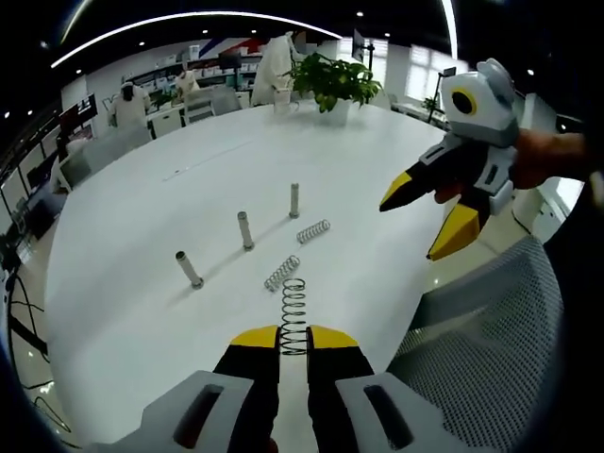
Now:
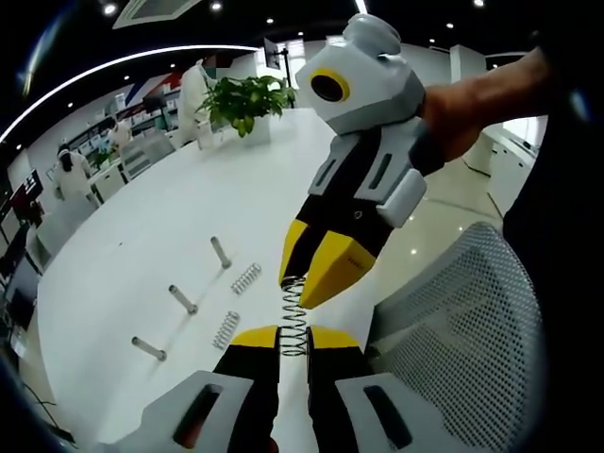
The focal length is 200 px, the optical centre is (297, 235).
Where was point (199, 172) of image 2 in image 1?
[272, 131]
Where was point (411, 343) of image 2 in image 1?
[449, 335]
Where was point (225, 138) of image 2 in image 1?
[300, 109]
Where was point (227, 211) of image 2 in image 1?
[300, 171]
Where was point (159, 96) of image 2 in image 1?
[235, 56]
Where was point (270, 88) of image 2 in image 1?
[359, 76]
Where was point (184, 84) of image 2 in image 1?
[269, 50]
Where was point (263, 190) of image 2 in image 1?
[338, 164]
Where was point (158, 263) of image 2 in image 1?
[218, 197]
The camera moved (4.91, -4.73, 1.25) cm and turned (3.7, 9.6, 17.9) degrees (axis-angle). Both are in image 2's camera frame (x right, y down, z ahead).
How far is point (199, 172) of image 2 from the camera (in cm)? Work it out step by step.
Match in image 1: (272, 131)
Lens distortion: too large to triangulate
Depth by eye ~ 63.8 cm
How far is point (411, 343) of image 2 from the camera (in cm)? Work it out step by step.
Match in image 1: (449, 335)
Lens distortion: too large to triangulate
Depth by eye ~ 16.7 cm
